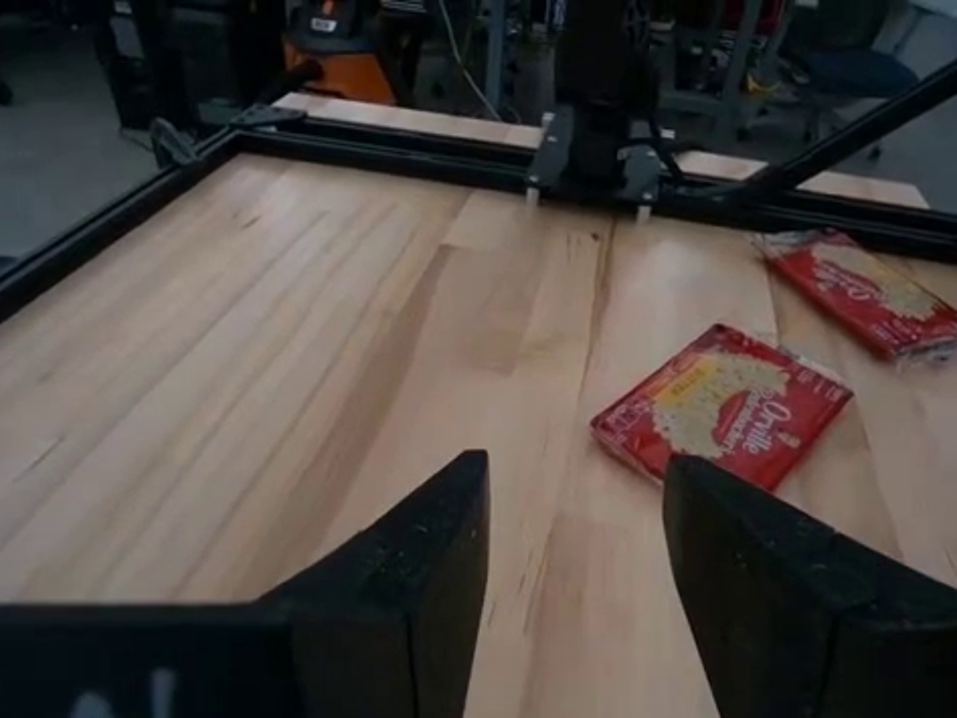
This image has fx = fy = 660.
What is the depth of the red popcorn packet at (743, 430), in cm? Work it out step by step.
Real size: about 10.3 cm
Opposite edges: (663, 367), (790, 467)
Size in pixels = sqrt((790 - 663)^2 + (467 - 367)^2) = 162 px
Distance = focal length * real size / size in pixels = 660 * 10.3 / 162 = 42.0 cm
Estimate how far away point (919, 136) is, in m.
3.587
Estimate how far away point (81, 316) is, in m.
0.456
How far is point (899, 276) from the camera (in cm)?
57.2
